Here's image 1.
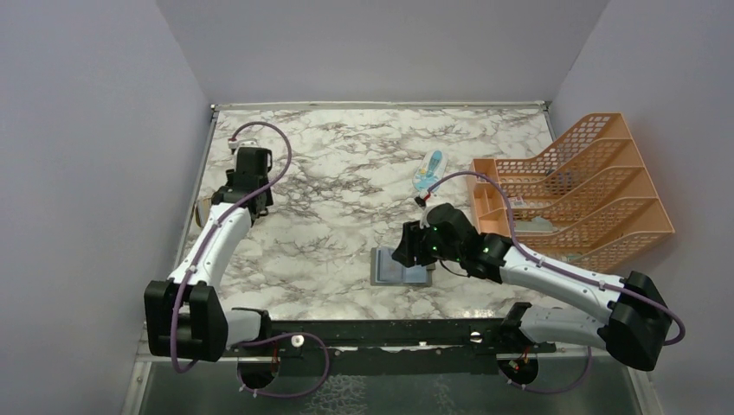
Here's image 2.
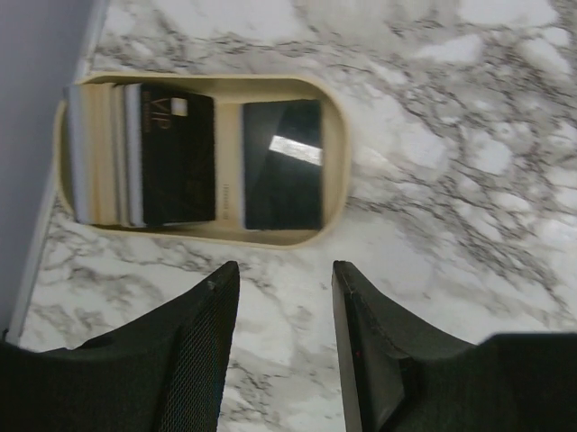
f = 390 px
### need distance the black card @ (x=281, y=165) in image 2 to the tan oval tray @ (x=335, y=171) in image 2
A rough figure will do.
4 centimeters

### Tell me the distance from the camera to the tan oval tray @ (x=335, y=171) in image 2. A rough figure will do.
26 centimeters

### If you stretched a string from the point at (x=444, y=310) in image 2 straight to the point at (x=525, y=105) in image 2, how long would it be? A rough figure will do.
14 centimeters

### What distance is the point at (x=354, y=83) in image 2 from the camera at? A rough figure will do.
26 centimeters

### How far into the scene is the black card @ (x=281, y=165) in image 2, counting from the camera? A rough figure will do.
26 centimeters

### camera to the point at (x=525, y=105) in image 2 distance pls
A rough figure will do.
24 centimeters

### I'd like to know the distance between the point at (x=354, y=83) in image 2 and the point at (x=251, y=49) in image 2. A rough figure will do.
8 centimeters

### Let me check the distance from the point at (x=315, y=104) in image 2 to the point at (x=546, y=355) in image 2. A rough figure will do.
24 centimeters

